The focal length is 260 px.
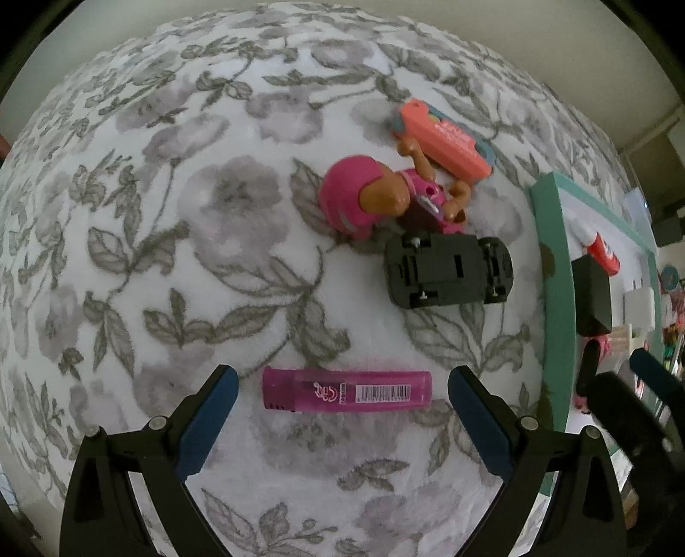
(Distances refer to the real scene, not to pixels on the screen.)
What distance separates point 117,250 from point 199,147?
0.085 meters

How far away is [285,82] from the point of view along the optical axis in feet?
0.494

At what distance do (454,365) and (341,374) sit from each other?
6.3cm

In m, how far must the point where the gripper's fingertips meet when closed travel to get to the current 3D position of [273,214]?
0.085

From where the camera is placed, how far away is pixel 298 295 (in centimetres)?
12.7

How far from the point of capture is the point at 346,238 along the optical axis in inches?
5.29

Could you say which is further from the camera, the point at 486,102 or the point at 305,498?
the point at 486,102

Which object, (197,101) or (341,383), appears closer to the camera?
(341,383)

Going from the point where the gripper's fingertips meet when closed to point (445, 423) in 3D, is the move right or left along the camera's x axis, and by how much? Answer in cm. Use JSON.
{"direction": "right", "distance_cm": 5.7}

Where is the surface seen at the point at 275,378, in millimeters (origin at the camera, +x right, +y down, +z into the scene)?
(-29, 37, 110)

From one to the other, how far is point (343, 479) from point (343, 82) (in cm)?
26.4

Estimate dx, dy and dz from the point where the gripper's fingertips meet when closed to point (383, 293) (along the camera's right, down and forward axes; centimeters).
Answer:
(2.1, -3.5, 0.1)

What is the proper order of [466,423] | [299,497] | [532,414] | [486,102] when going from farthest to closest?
[486,102] → [532,414] → [299,497] → [466,423]

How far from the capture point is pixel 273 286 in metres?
0.126

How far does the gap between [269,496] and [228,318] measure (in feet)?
0.324

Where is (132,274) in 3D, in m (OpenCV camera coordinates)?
(-0.121, -0.012, 0.117)

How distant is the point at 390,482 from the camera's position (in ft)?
0.379

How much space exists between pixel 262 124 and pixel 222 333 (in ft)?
0.439

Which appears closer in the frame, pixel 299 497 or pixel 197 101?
pixel 299 497

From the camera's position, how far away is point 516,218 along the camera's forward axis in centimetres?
15.2

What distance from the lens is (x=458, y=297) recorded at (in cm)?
11.4

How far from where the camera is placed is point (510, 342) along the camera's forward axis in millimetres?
137

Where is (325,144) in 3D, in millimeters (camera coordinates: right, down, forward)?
(-10, -92, 143)

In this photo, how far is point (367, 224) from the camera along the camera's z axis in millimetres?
115

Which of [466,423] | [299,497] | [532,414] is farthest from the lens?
[532,414]

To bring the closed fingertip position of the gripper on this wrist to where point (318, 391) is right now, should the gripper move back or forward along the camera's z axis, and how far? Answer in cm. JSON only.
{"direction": "back", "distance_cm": 2.0}

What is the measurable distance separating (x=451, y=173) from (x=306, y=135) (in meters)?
0.097
